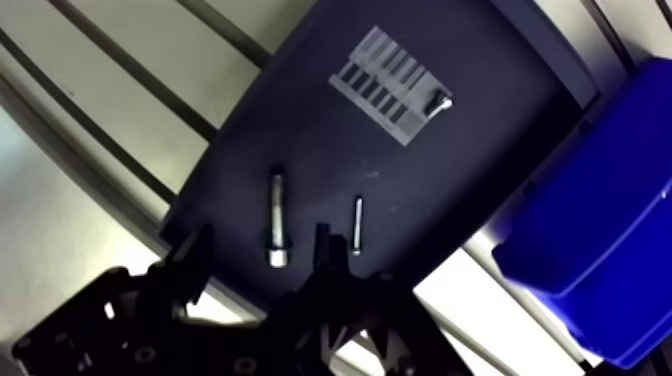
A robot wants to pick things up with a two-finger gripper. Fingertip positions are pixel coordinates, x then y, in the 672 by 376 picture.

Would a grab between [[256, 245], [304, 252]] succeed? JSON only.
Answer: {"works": true}

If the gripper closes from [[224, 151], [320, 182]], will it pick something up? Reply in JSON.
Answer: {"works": false, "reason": "slips"}

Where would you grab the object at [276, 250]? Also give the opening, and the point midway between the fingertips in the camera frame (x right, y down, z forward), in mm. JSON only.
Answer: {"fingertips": [[247, 211], [312, 221]], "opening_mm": 36, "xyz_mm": [-28, 10, 205]}

